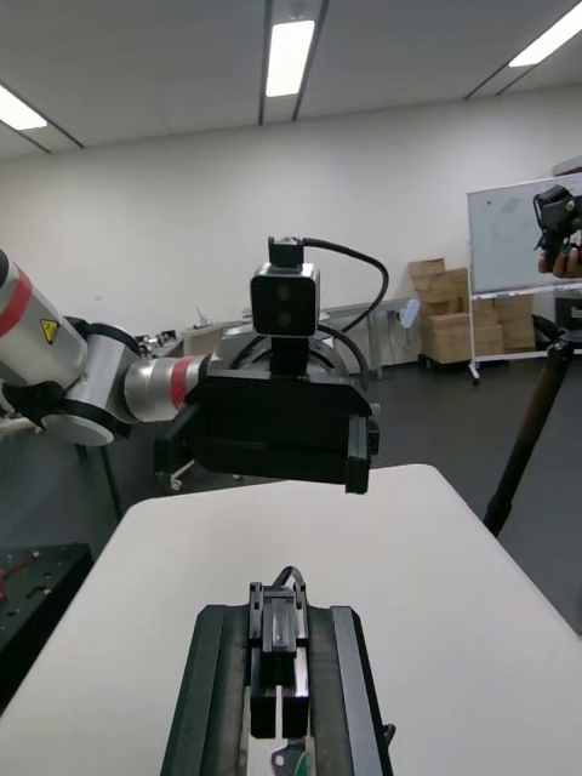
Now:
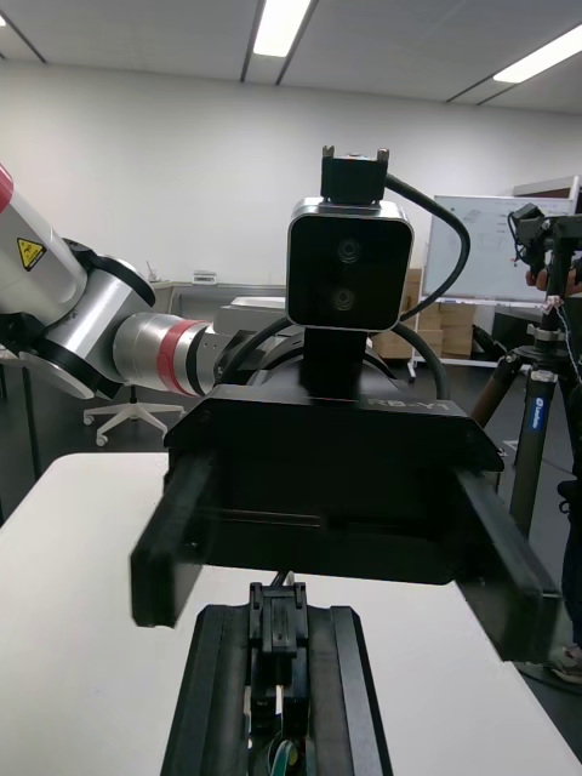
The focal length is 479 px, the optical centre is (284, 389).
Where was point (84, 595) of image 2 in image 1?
[165, 631]
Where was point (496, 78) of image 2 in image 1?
[512, 64]
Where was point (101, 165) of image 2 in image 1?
[143, 227]
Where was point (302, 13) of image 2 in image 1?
[306, 51]
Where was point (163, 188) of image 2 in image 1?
[201, 237]
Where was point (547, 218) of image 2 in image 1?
[571, 199]
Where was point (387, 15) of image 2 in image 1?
[388, 32]
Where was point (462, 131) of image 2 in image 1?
[486, 124]
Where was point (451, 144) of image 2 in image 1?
[477, 139]
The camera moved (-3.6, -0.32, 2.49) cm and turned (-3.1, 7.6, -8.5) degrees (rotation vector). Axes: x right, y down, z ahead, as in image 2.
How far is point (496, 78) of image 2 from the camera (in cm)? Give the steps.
Same point in image 1: (512, 64)
Lens distortion: small
With the camera's turn undone = (512, 64) rotated by (3.1, -7.6, 8.5) degrees = (490, 78)
Disparity in x = 490 - 496 = -6 px, too small to triangulate
Depth by eye ≈ 407.1 cm
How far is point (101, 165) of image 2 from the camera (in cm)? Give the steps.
Same point in image 1: (143, 227)
Lens distortion: small
With the camera's turn undone = (143, 227) rotated by (3.1, -7.6, 8.5) degrees = (97, 164)
Disparity in x = 97 - 101 = -4 px, too small to triangulate
Depth by eye ≈ 430.6 cm
